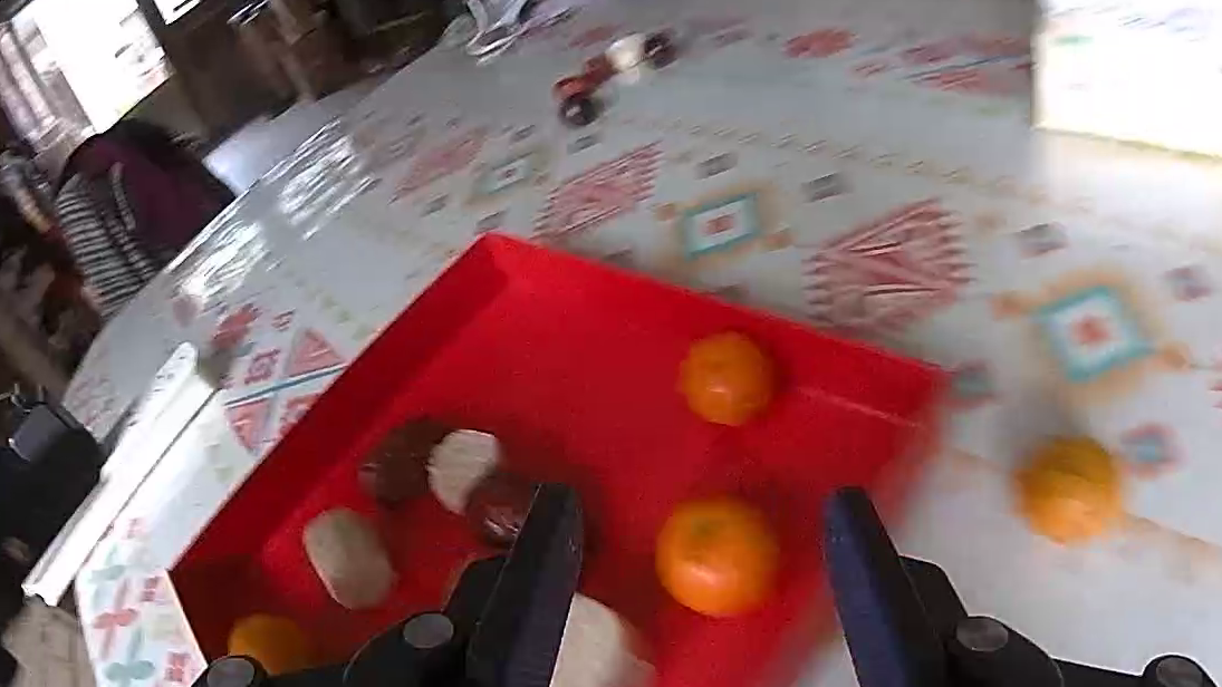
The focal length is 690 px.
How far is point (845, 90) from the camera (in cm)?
40.4
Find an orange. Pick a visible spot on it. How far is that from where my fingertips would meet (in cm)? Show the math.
Where the fingertips would meet: pixel (703, 513), depth ≈ 12.9 cm
Orange: pixel (718, 548), depth ≈ 18.2 cm
Forward = object depth - fingertip depth = 18.2 - 12.9 = 5.3 cm
Right of the fingertips ≈ 0.4 cm
Down from the fingertips ≈ 2.5 cm
Distance = √(forward² + right² + down²) = √(5.3² + 0.4² + 2.5²) = 5.9 cm
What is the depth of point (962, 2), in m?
0.47
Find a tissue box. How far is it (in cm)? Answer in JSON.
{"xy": [1213, 109], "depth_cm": 25.6}
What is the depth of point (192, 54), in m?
3.53
